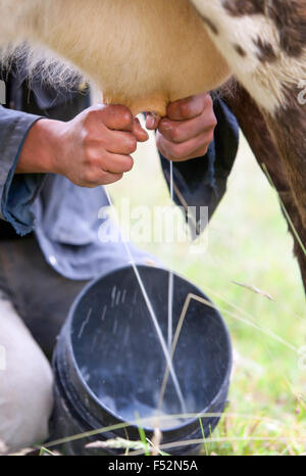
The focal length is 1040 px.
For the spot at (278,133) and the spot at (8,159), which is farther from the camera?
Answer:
The spot at (8,159).
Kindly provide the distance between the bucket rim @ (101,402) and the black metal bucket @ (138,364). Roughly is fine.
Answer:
30 centimeters.
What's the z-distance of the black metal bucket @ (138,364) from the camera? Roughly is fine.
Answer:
166 centimeters.
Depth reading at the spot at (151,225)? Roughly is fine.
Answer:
226 centimeters.
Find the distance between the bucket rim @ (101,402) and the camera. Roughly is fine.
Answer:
136 centimeters.
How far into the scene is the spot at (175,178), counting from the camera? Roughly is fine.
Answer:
145 centimeters.
